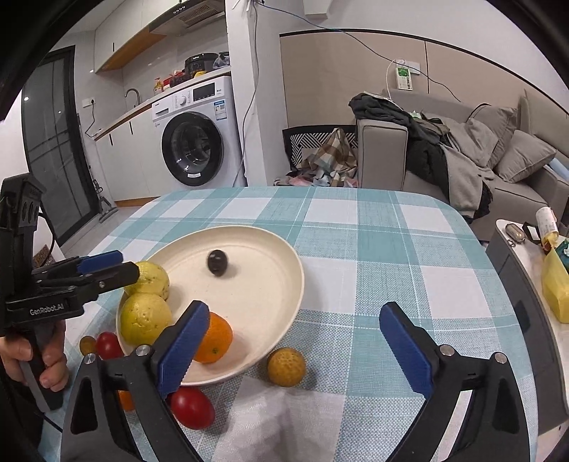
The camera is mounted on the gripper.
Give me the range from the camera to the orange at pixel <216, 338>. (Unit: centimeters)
14 cm

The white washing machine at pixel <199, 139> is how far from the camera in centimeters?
131 cm

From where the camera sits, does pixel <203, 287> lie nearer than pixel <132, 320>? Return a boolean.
false

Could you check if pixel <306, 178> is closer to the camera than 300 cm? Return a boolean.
true

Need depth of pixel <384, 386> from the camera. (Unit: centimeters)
12 cm

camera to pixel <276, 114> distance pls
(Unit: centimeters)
122 cm

